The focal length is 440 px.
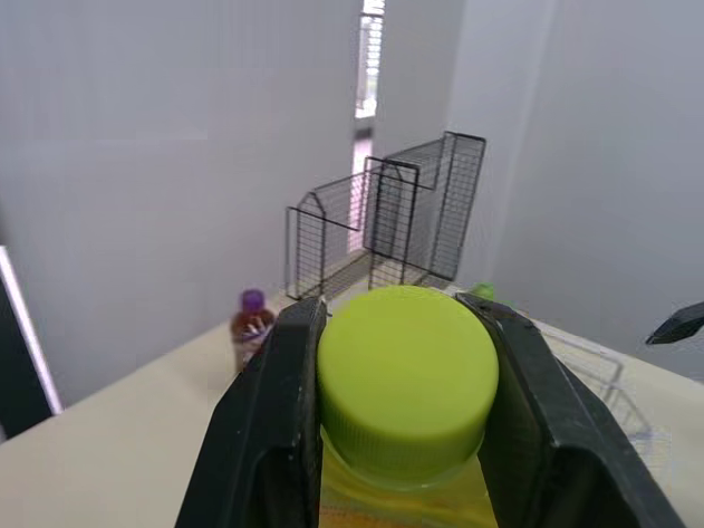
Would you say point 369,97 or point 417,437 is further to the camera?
point 369,97

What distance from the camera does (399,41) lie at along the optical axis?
95.5cm

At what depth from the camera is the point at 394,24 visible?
948 mm

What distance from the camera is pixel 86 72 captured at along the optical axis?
1.955 feet

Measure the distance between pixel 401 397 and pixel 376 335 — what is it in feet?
0.042

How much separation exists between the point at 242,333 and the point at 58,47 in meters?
0.437

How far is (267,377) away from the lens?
0.066 meters

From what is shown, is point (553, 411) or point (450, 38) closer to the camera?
point (553, 411)

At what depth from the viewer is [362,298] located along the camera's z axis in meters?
0.085

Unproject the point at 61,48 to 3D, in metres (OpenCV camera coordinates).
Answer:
(-0.374, -0.278, 0.566)

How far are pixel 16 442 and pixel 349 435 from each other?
25.38 inches

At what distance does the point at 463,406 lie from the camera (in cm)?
6.7

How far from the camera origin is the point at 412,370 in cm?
7.2

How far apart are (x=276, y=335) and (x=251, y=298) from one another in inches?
19.51

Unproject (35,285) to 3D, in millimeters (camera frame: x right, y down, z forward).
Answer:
(-471, 32, 650)

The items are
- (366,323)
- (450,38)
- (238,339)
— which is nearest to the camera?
(366,323)

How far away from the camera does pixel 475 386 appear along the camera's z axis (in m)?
0.069

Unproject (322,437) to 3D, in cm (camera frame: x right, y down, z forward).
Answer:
(-0.5, 3.0, 7.5)

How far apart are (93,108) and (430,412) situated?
711 millimetres

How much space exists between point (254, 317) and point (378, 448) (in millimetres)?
503

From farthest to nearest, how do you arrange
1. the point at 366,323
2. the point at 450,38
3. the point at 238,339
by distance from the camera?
1. the point at 450,38
2. the point at 238,339
3. the point at 366,323

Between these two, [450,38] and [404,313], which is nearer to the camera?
[404,313]

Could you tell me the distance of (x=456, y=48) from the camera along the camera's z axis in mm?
904
